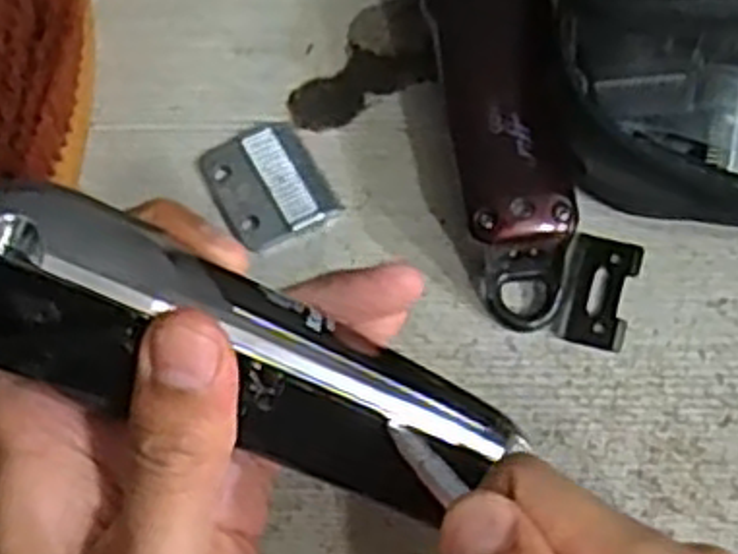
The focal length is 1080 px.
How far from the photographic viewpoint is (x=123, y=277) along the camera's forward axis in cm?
24.1

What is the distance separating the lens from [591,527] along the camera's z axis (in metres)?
0.224

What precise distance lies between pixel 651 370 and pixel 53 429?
18.4 centimetres

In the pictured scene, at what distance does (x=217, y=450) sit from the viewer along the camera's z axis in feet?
0.791

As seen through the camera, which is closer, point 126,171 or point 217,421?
point 217,421

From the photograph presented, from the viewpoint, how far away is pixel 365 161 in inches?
15.25

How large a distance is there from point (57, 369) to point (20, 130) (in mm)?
139

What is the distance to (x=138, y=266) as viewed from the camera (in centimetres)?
24.4

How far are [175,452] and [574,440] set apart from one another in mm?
141

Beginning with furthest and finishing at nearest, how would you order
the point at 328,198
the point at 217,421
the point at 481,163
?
the point at 328,198 > the point at 481,163 > the point at 217,421

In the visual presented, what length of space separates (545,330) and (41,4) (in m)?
0.211

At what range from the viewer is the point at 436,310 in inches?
13.99

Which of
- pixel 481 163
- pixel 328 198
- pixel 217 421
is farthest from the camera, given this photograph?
pixel 328 198

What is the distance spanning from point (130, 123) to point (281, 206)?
0.072 m

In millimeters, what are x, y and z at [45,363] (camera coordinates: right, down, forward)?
(-72, 19, 243)

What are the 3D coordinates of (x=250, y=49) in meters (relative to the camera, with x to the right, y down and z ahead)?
(-0.045, -0.087, 0.418)

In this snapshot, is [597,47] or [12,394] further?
[597,47]

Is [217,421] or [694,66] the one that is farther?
[694,66]

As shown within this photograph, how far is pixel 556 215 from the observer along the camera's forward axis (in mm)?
334

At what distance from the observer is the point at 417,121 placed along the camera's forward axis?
394mm

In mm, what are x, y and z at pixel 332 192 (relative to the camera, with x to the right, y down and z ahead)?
(-13, -30, 381)

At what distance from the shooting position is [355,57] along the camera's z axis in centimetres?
41.3

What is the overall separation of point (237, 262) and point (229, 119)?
14.0 cm
